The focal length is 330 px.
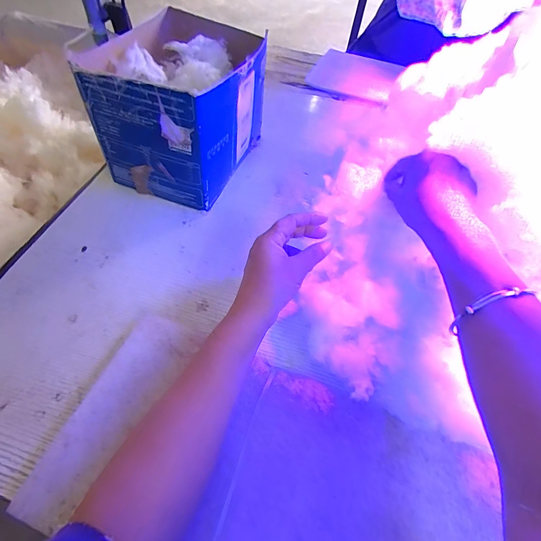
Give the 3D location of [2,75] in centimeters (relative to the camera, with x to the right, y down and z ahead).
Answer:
(-70.3, -51.1, 84.1)

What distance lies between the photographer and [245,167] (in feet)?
1.886

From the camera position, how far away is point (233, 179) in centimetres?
55.7

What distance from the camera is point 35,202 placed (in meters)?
0.807

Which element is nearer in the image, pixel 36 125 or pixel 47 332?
pixel 47 332

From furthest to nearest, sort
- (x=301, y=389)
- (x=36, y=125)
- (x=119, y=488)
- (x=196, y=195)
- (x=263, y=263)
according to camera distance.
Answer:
(x=36, y=125)
(x=196, y=195)
(x=301, y=389)
(x=263, y=263)
(x=119, y=488)

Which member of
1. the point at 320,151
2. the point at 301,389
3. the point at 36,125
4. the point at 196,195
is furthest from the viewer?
the point at 36,125

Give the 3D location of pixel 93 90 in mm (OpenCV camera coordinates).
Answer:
(-219, -224, 398)

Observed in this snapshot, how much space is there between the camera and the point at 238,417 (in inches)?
12.74

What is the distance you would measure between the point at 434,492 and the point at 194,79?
550 millimetres

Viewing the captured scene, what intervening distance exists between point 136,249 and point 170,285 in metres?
0.082

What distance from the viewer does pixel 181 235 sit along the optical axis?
1.577 ft

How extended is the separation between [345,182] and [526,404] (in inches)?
11.45

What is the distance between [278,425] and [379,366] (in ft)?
0.376

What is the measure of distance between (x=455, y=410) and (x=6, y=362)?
455 millimetres

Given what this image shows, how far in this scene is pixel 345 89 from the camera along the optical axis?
2.442 ft

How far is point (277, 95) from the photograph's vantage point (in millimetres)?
713

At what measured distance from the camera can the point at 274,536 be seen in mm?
277

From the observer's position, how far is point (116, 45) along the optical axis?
1.469ft

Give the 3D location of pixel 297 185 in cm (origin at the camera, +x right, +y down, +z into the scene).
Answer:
(4.6, -14.9, 56.5)

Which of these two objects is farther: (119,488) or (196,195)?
(196,195)

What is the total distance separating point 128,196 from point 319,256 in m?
0.342

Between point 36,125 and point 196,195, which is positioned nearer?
point 196,195
